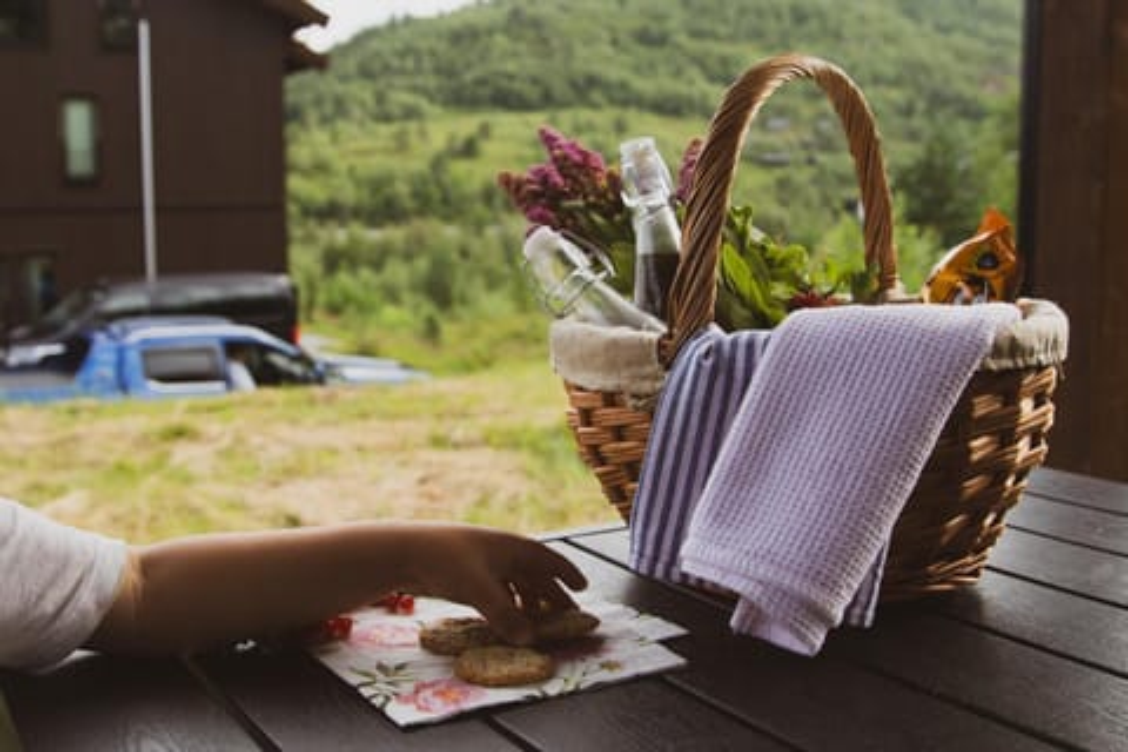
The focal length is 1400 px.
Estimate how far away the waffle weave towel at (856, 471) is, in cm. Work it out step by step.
Edge pixels: (909, 305), (747, 635)
Real span ~ 21.9 cm
Span in the image = sqrt((909 - 747)**2 + (635 - 305)**2) = 368 px
Depth = focal length * real span / span in the image = 1400 * 21.9 / 368 = 83.3 cm
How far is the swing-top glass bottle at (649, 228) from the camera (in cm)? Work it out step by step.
Edge pixels: (643, 137), (662, 320)
Real span ~ 13.5 cm
Span in the image = sqrt((662 - 643)**2 + (320 - 137)**2) = 184 px
Depth = focal length * real span / span in the image = 1400 * 13.5 / 184 = 102.7 cm
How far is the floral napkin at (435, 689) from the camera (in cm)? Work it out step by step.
Edge pixels: (340, 680), (666, 620)
Real span ~ 19.6 cm
Span in the image = sqrt((666 - 340)**2 + (680 - 620)**2) = 331 px
Depth = focal length * real span / span in the image = 1400 * 19.6 / 331 = 82.9 cm
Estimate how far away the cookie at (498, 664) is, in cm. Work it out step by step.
Edge pixels: (453, 665), (554, 665)
Real span ~ 5.8 cm
Span in the image = 554 - 453 = 101 px
Depth = focal length * real span / span in the image = 1400 * 5.8 / 101 = 80.4 cm
